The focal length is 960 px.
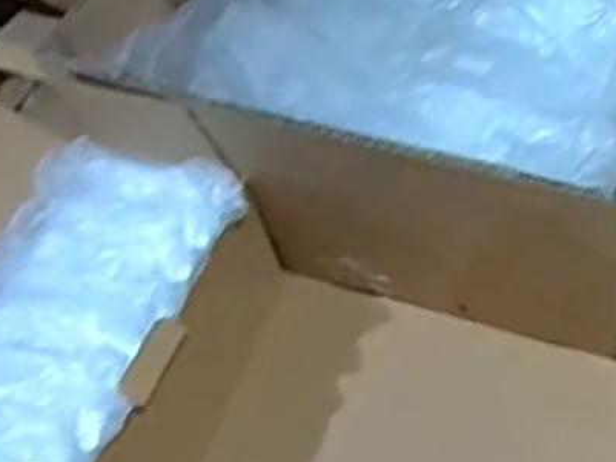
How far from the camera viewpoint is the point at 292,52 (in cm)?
54.0

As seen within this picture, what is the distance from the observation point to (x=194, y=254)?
0.490 meters

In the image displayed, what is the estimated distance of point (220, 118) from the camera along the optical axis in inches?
18.72

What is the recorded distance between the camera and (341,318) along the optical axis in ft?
1.830

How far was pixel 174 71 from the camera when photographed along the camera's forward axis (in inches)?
21.81

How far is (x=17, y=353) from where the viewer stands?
47.1cm

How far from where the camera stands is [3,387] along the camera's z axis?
45.8 centimetres

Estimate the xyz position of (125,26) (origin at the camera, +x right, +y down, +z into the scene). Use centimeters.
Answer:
(-9.3, -11.0, 54.5)

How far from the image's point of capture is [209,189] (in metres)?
0.498

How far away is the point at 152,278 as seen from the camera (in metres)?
0.484
